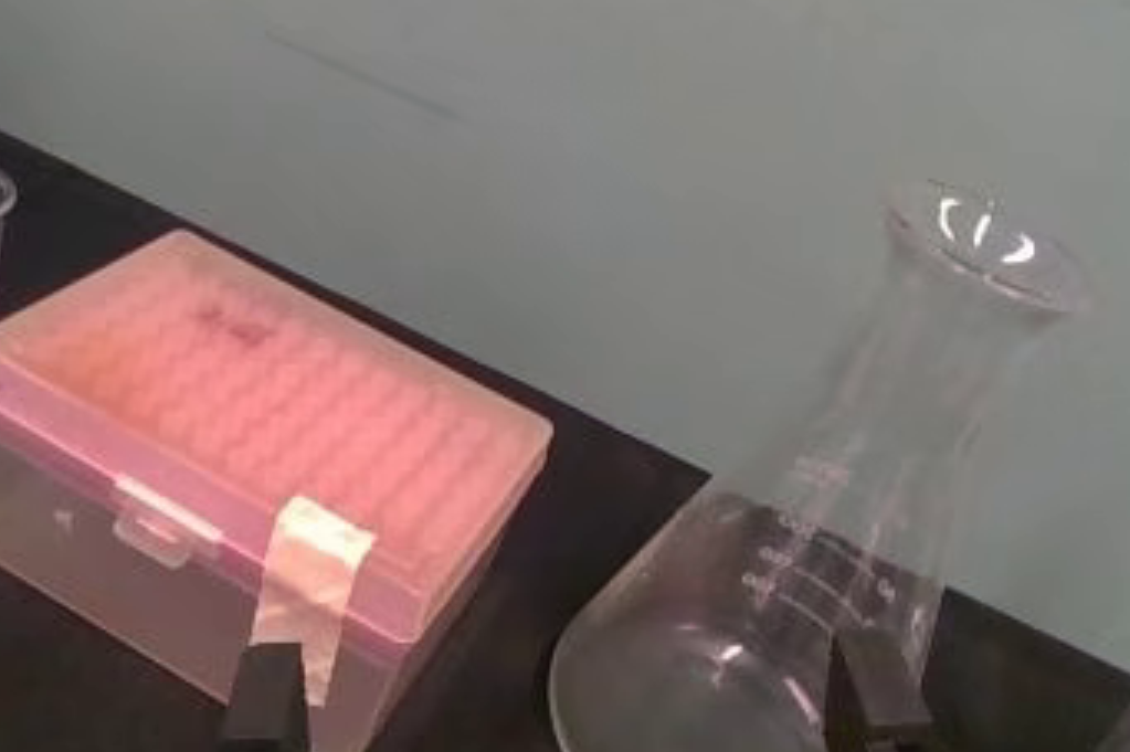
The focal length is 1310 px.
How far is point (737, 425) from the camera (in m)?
0.708
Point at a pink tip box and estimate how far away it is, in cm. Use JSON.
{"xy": [140, 429], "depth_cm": 27.5}
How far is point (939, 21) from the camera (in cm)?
60.6
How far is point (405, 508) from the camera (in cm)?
28.4
